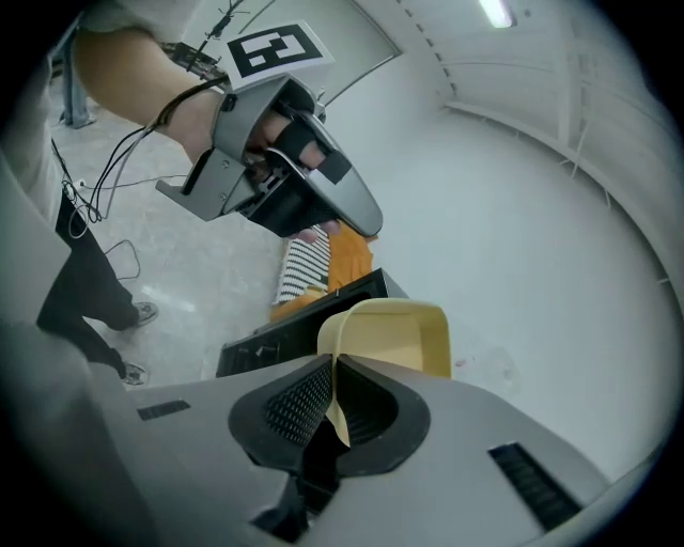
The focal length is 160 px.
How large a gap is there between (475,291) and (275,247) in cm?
139.3

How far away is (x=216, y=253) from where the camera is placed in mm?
849

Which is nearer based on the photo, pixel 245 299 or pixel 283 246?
pixel 245 299

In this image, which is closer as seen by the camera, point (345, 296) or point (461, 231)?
point (345, 296)

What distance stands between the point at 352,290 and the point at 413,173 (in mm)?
1699

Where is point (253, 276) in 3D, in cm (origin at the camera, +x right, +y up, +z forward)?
(-58.2, -2.0, 99.4)

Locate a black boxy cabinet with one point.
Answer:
(295, 326)

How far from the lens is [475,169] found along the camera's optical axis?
1020 mm

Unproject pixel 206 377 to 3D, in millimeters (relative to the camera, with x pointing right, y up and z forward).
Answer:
(-682, -530, 587)

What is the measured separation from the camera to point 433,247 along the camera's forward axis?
1.073 m

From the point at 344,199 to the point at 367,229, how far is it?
3.4 cm

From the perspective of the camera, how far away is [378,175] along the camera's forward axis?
69.20 inches

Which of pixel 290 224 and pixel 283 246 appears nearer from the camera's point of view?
pixel 290 224

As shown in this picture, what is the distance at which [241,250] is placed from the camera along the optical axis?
38.59 inches

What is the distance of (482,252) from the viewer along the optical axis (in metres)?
0.822

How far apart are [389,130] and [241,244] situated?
6.822ft

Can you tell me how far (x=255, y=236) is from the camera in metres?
1.101

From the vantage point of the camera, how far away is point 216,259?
0.841 metres
